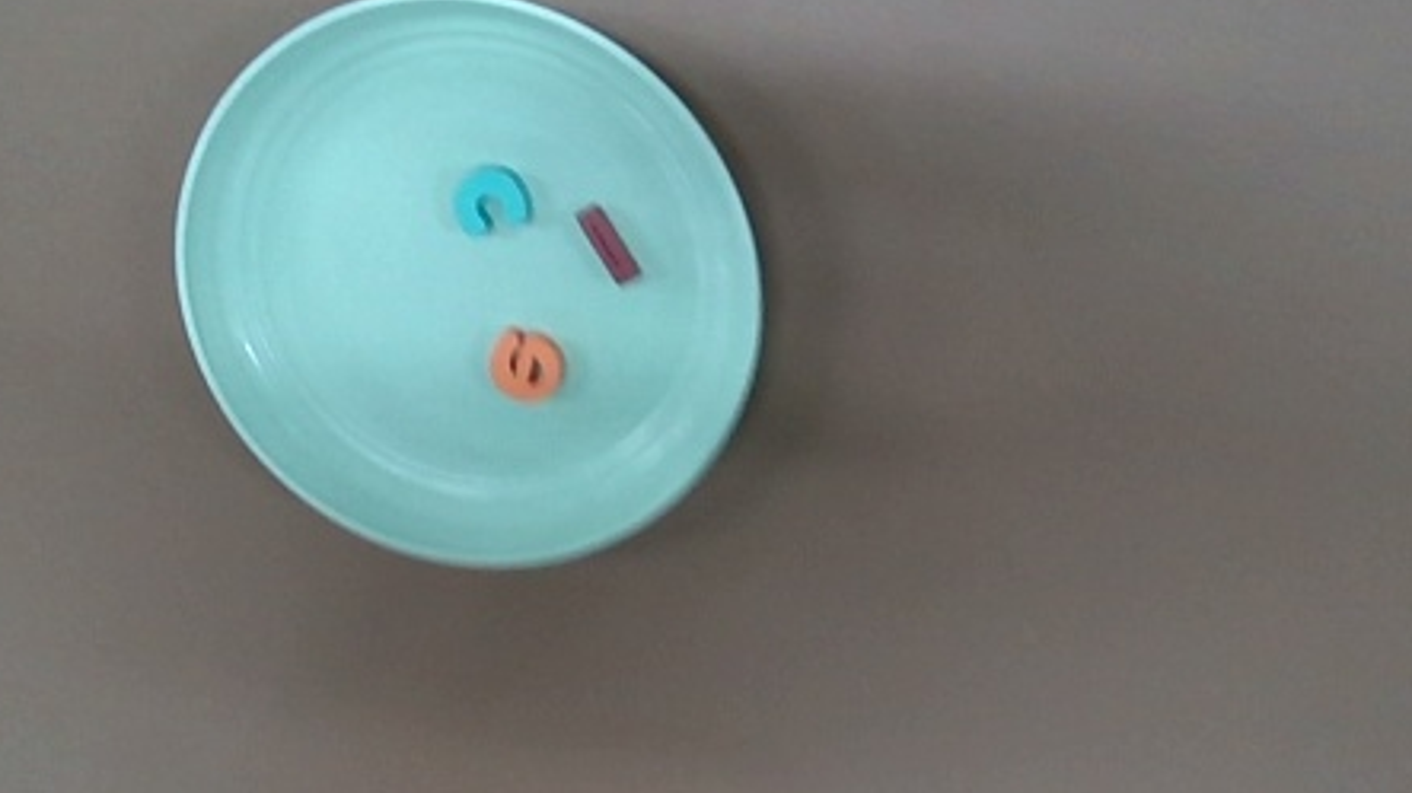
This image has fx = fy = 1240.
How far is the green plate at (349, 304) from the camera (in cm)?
40.6
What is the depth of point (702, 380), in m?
0.42
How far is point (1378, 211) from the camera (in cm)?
38.4
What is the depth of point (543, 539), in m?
0.45
